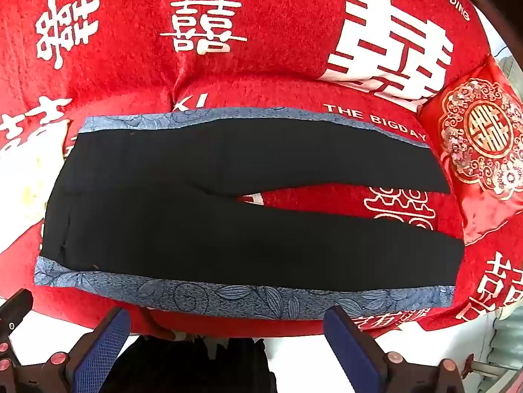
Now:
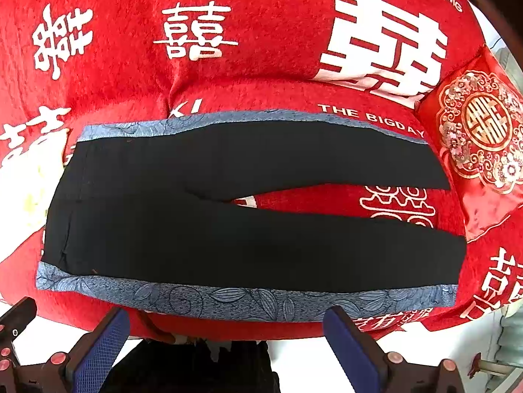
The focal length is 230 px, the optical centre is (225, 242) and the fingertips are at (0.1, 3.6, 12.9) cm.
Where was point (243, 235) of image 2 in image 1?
[249, 232]
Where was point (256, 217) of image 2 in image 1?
[261, 215]
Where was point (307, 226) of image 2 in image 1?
[312, 225]
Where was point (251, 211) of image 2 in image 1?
[257, 208]
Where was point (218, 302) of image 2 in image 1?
[224, 299]
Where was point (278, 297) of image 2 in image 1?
[283, 295]
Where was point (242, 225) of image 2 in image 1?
[246, 222]
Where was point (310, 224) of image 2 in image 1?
[315, 223]
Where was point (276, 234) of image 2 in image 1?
[282, 232]
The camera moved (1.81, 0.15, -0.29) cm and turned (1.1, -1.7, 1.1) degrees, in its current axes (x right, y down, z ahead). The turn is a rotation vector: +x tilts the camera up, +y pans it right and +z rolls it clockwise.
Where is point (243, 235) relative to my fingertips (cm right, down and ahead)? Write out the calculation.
Same point in image 1: (249, 232)
Lens distortion: small
Without the rotation = (249, 232) rotated by (-1.1, 1.7, -1.1) degrees = (256, 236)
Disparity in x = 256 - 243 = 13 px
Pixels from centre = 256 - 225 = 31 px
Depth = (focal length · move right - pixels from centre · move ahead) / disparity = (230 · 1.81 - 31 · (-0.29)) / 13 = (416.3 - (-8.99)) / 13 = 425.29 / 13 = 32.7 cm
Right of the camera = (x - centre x) · depth / focal length = (243 - 225) · 32.7 / 230 = 2.6 cm
Down from the camera = (y - centre y) · depth / focal length = (235 - 242) · 32.7 / 230 = -1.0 cm
Offset = (right, down, depth) - fingertips = (2.6, -1.0, 32.7) - (0.1, 3.6, 12.9) = (2.5, -4.6, 19.8) cm
Would closing now pinch that exact spot? no
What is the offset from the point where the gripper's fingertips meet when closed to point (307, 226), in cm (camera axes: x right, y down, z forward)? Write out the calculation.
Same point in image 1: (312, 225)
Lens distortion: too large to triangulate
Depth ≈ 31.5 cm
Right of the camera ≈ 11.7 cm
Down from the camera ≈ -2.3 cm
Offset = (right, down, depth) - fingertips = (11.7, -2.3, 31.5) - (0.1, 3.6, 12.9) = (11.6, -5.9, 18.6) cm
Would closing now pinch that exact spot? no
